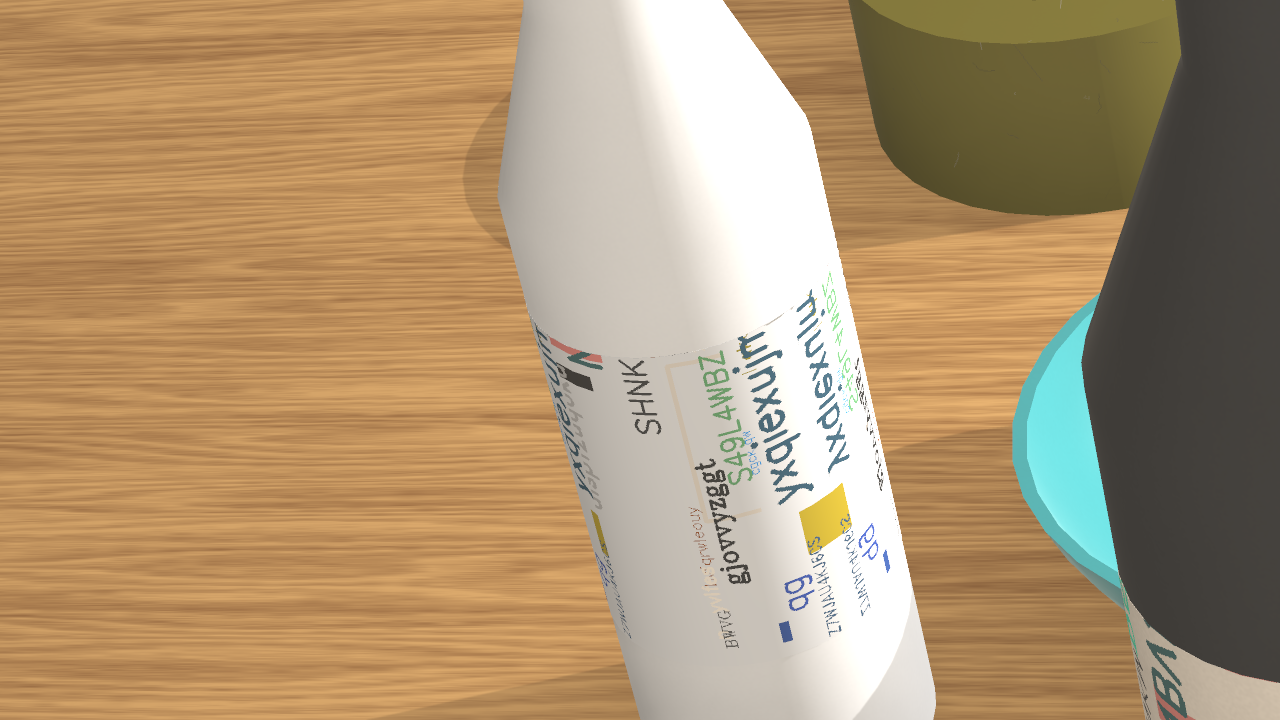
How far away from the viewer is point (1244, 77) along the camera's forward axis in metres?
0.598

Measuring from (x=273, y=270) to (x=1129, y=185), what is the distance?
214 millimetres

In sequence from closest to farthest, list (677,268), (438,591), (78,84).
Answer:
(677,268) < (438,591) < (78,84)

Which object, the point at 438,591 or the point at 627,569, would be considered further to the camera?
the point at 438,591

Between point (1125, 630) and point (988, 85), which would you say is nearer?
point (1125, 630)

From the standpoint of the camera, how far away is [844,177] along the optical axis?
1045 millimetres

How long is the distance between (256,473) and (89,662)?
0.226 feet

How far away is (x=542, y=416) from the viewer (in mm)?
991

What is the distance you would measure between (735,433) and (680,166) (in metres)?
0.057

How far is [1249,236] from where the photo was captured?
0.605 metres

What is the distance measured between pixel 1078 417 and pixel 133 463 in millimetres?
238

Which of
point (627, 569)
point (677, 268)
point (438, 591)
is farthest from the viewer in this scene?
point (438, 591)

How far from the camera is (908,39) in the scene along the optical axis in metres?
1.005

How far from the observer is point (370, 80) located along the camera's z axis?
113.0 centimetres

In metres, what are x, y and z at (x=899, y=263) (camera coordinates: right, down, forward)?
(0.061, -0.023, 1.011)

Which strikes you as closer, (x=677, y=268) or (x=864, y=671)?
(x=677, y=268)

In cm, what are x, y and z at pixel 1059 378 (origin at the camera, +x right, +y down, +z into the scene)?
(8.7, 0.4, 89.5)

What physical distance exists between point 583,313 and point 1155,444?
19.5 centimetres

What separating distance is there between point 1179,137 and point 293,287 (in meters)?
0.474

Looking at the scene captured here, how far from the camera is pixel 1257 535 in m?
0.618

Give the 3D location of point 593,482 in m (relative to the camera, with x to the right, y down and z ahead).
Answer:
(-0.009, 0.023, 0.828)

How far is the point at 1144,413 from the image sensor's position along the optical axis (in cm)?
62.4

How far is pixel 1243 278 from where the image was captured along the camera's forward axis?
60.7 centimetres
